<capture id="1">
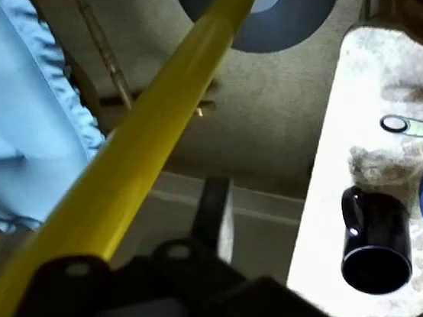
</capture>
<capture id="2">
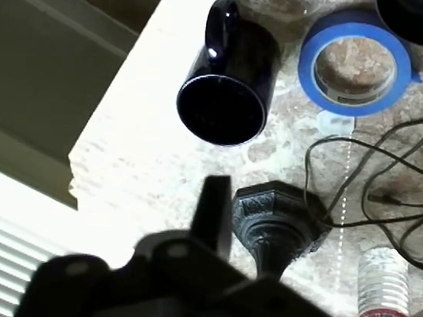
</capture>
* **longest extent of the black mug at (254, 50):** 123 mm
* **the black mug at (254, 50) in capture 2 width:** 73 mm
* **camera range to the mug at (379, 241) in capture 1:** 637 mm
